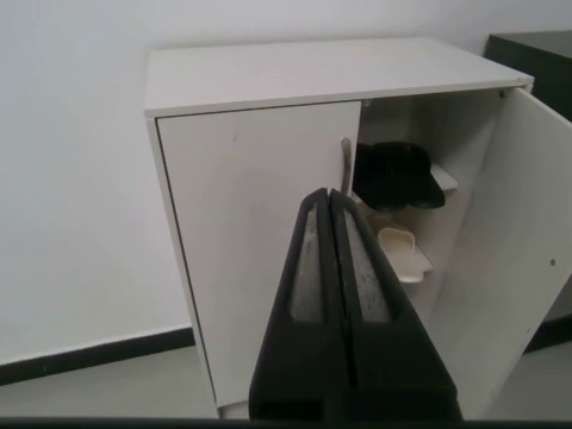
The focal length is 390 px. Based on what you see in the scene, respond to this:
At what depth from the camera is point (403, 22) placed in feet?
2.07

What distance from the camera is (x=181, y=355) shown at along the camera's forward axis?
0.91 meters

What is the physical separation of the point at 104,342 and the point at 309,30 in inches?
29.66

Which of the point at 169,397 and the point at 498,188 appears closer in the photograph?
the point at 498,188

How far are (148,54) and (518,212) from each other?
560 millimetres

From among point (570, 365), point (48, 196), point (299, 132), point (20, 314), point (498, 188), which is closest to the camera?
point (299, 132)

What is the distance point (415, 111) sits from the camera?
717 mm

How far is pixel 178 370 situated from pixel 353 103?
729 millimetres

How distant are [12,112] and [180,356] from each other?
59.7cm

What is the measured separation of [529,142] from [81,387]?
95.0 cm

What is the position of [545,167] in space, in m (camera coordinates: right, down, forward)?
(0.316, -0.057, 0.469)

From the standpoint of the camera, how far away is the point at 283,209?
0.47 m

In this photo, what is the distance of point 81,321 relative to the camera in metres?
0.82

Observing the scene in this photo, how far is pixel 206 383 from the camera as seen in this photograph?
627 mm

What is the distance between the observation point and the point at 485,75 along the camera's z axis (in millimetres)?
458

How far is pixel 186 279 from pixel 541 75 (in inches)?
23.61

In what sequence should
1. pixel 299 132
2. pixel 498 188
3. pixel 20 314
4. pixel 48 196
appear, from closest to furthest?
pixel 299 132 < pixel 498 188 < pixel 48 196 < pixel 20 314

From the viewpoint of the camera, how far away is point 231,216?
1.485 ft

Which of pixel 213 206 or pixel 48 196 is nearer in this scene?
pixel 213 206

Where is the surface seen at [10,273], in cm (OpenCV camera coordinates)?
(-49.2, 10.6, 71.3)

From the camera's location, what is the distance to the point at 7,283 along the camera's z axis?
2.370ft

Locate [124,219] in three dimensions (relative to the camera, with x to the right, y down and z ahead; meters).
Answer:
(-0.287, 0.010, 0.707)
